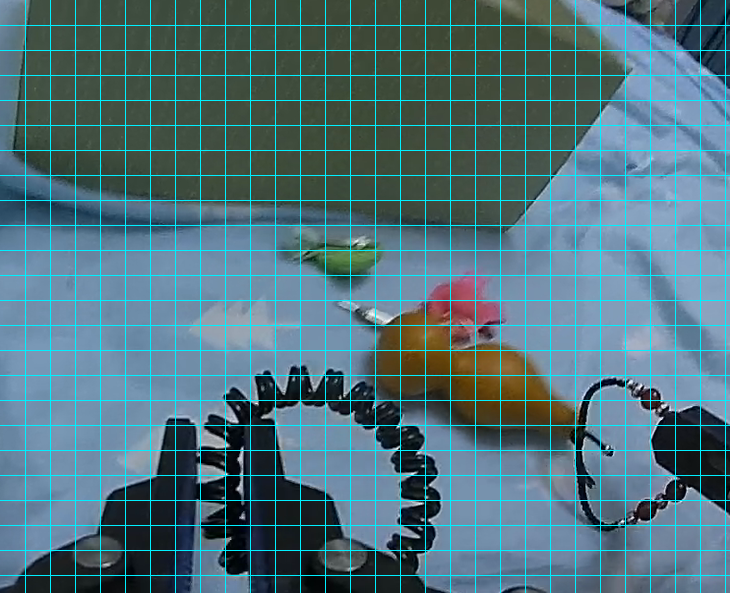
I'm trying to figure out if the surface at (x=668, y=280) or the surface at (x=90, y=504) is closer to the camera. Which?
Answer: The surface at (x=90, y=504).
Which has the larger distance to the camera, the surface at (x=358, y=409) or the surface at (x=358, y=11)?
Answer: The surface at (x=358, y=11).
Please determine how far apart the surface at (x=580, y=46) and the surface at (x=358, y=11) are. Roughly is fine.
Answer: 10 cm.
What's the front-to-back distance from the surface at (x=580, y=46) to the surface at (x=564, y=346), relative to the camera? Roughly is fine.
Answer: 4 cm.
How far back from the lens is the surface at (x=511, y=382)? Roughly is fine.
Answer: 20 cm.
